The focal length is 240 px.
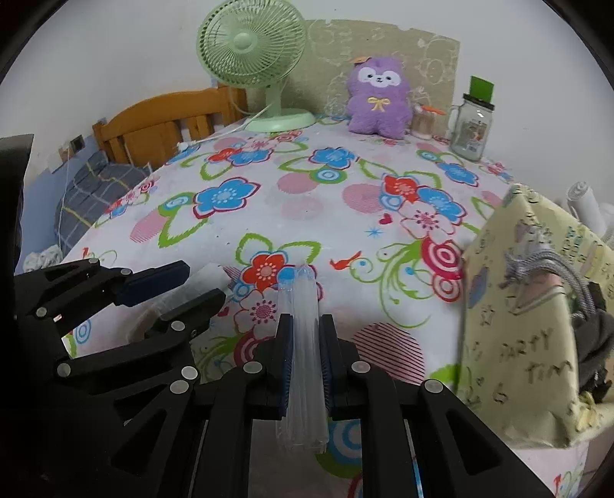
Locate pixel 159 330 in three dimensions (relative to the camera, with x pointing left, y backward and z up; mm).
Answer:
(72, -97, -33)

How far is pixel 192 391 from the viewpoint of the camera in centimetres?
6.3

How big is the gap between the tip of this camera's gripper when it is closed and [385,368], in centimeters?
6.1

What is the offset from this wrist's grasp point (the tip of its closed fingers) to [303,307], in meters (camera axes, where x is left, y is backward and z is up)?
(0.002, -0.005, 0.011)

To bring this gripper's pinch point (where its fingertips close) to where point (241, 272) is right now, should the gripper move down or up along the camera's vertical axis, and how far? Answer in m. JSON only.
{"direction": "up", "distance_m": 0.028}

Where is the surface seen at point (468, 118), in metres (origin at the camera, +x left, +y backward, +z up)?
(-0.325, -0.321, 0.289)

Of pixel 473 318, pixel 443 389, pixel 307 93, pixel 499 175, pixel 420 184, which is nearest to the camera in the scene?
pixel 443 389

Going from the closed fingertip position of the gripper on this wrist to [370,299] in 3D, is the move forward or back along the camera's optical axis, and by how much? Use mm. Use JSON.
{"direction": "forward", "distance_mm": 44}

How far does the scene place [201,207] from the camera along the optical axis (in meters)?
0.259

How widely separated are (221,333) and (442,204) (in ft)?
0.924

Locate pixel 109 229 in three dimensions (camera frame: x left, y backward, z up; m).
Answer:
(0.281, -0.251, 0.047)

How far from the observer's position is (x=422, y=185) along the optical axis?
28.5 centimetres

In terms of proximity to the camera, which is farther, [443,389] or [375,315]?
[375,315]

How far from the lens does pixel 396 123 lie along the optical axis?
1.289ft

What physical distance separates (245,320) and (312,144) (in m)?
0.338

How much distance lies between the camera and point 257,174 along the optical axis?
12.26 inches

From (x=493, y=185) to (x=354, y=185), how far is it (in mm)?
280

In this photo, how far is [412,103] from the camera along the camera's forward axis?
1.456 feet

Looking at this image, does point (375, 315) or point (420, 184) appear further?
point (420, 184)

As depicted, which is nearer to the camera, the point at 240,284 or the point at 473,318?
the point at 473,318

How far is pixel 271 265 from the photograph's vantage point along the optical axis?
7.83 inches

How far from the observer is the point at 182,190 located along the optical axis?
296mm

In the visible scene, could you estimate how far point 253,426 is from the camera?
4.49 inches

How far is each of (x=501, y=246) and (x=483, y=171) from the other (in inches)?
14.35

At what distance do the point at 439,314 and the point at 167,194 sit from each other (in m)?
0.364

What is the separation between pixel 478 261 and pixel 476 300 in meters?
0.033

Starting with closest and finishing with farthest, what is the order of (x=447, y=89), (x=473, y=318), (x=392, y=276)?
(x=473, y=318)
(x=392, y=276)
(x=447, y=89)
